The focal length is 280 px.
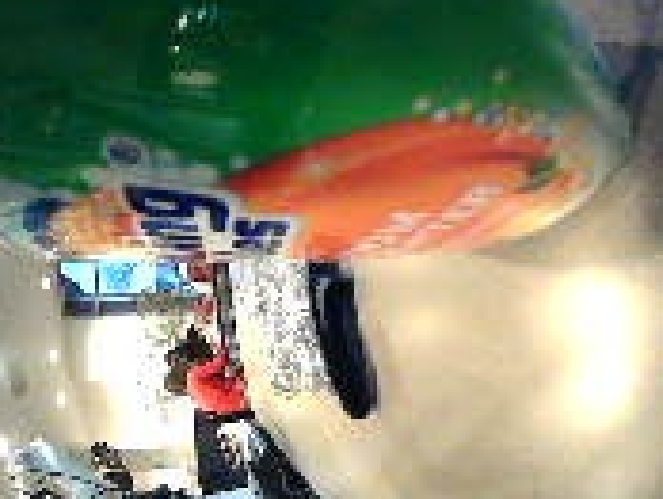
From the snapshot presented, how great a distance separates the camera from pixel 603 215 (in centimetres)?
6.4

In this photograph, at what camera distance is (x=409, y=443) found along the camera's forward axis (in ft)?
0.526

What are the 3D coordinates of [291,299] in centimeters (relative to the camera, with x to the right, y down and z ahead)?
(-3.2, 3.9, 22.8)

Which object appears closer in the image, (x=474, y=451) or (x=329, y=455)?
(x=474, y=451)

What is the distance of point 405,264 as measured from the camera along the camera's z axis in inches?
6.15

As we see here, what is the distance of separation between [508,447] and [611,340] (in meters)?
0.070

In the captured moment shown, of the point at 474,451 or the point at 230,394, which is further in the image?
the point at 230,394

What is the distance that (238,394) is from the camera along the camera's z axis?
6.956 ft

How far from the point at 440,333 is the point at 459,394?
32 mm

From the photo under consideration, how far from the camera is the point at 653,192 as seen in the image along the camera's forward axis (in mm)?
49

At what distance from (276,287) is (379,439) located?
5.76 inches

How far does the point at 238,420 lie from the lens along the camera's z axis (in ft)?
4.649

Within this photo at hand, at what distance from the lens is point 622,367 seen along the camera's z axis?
0.193ft

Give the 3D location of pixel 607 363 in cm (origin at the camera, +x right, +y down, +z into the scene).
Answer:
(8.7, 4.2, 6.4)

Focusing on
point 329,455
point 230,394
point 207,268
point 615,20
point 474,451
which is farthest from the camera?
point 230,394

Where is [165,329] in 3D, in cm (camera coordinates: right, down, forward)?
(-329.3, 160.6, 533.1)

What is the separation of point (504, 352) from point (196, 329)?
338.3 cm

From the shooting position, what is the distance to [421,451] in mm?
151

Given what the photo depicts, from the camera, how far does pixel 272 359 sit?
9.39 inches

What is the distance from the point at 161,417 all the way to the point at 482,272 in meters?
6.433

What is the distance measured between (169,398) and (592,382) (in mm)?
6429

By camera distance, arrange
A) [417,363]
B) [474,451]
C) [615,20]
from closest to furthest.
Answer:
[615,20] < [474,451] < [417,363]

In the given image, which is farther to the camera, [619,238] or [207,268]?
[207,268]
